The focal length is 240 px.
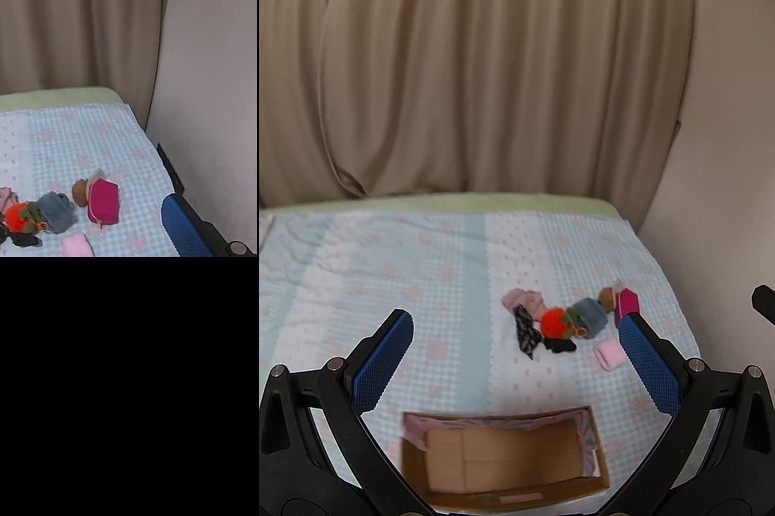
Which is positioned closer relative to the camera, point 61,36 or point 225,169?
point 225,169

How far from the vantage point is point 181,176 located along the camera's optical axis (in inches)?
36.49

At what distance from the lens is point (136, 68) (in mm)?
1041

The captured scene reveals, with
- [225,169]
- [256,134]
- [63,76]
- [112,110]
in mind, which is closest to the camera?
[256,134]

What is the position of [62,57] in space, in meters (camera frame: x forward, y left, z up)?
(0.931, 0.256, 0.290)

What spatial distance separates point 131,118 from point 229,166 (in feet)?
1.207

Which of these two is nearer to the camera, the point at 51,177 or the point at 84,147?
the point at 51,177

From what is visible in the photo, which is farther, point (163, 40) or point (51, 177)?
point (163, 40)

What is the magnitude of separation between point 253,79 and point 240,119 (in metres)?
0.117

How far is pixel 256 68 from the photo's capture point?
22.97 inches

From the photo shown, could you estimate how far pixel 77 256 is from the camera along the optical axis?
44.0cm

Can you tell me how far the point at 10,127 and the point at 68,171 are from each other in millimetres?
260

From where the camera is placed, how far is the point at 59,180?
0.609m

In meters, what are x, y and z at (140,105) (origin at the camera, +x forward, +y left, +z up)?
(1.103, -0.056, 0.101)

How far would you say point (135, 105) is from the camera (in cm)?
109.5

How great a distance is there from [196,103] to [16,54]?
68.9 cm

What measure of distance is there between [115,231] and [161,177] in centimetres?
20.4

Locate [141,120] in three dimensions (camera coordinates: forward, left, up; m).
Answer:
(1.136, -0.061, 0.035)

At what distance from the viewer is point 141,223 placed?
553mm

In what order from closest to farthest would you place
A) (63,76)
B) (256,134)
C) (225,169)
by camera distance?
1. (256,134)
2. (225,169)
3. (63,76)

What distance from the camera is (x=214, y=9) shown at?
0.689 meters

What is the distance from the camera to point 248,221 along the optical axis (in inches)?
23.39

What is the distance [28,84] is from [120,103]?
375 millimetres
